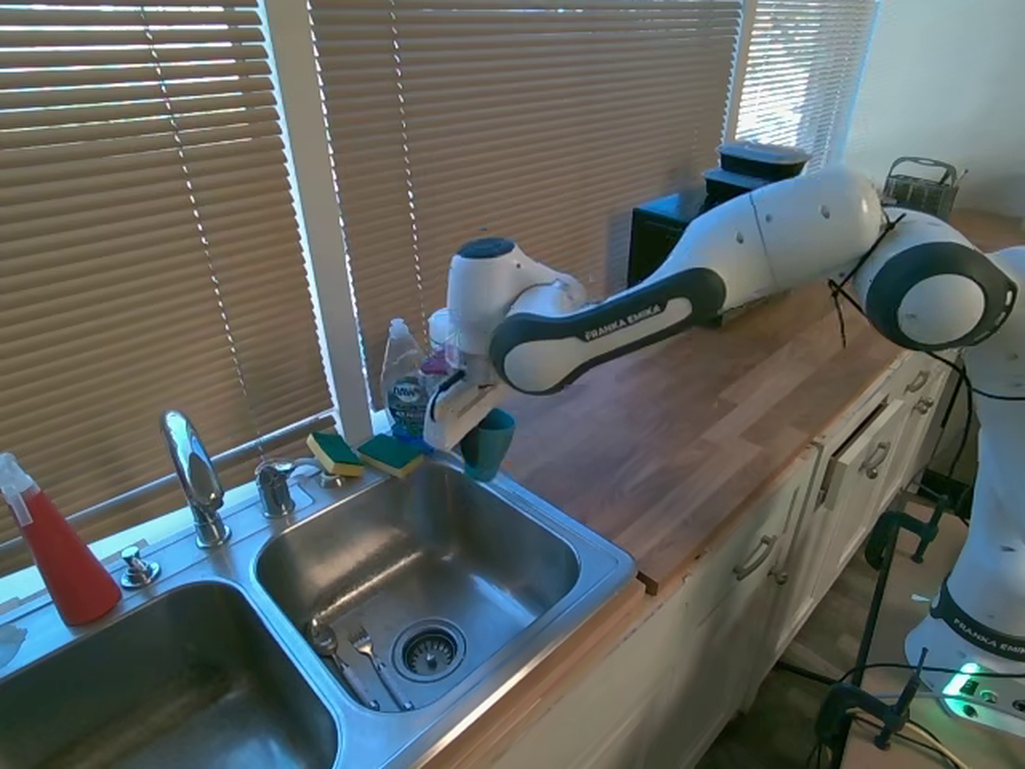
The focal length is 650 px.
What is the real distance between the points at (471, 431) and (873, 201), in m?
0.555
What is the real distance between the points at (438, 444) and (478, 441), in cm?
11.7
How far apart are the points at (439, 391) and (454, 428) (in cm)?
6.2
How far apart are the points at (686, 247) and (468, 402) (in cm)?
34.3
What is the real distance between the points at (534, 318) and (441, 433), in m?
0.213
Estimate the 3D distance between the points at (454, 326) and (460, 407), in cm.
10.8
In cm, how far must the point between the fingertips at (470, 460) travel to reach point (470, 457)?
2.0
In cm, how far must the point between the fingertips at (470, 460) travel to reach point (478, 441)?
4.7
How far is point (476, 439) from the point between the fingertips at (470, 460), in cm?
5.4
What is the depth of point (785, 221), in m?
0.639
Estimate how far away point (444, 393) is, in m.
0.812
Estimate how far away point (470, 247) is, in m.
0.773
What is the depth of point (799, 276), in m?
0.667
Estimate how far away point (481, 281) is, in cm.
75.3
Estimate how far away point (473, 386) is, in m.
0.845
